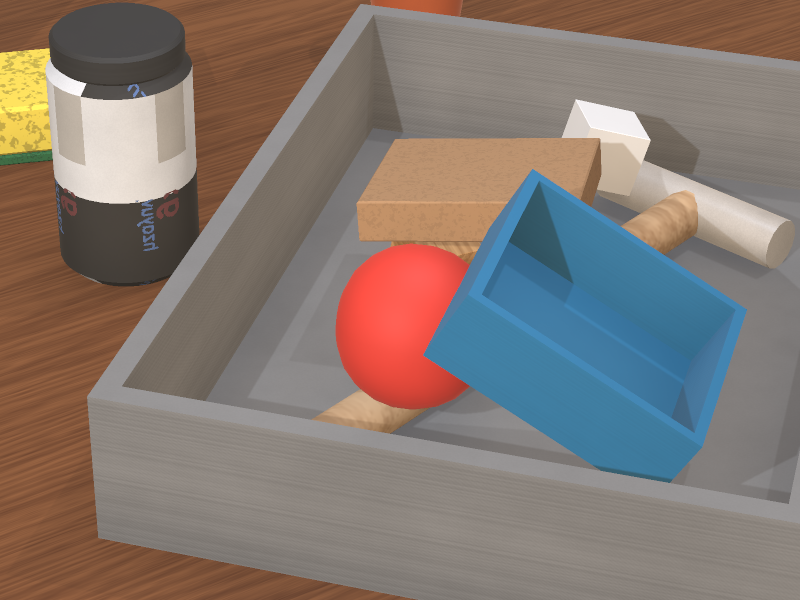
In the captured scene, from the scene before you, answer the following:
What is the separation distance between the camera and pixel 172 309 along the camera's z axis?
957 millimetres

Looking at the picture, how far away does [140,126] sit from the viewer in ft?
3.470

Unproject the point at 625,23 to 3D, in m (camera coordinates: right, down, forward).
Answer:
(0.144, -0.176, 1.382)

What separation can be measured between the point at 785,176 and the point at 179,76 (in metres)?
0.349

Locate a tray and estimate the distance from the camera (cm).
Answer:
(598,322), 97.0 cm

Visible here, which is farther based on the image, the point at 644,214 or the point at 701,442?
the point at 644,214

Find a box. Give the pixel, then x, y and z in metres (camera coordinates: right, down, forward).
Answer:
(466, 184), at (0.032, -0.055, 1.038)

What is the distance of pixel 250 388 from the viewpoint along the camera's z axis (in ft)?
3.385

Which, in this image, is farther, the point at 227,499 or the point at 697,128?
the point at 697,128

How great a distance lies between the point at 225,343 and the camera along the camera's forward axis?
104.0 cm

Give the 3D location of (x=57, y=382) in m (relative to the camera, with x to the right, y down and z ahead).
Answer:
(-0.164, 0.039, 1.039)

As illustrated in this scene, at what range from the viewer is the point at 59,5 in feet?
4.571

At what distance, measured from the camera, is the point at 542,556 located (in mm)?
879

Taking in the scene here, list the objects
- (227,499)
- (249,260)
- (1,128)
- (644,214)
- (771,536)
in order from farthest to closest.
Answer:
(1,128) > (644,214) > (249,260) > (227,499) > (771,536)

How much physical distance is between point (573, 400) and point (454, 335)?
5.6cm

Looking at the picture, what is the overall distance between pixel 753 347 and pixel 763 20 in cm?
38.4

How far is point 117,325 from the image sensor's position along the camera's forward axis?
108.1 cm

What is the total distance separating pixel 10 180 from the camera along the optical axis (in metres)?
1.202

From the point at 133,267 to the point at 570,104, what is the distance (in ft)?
0.891
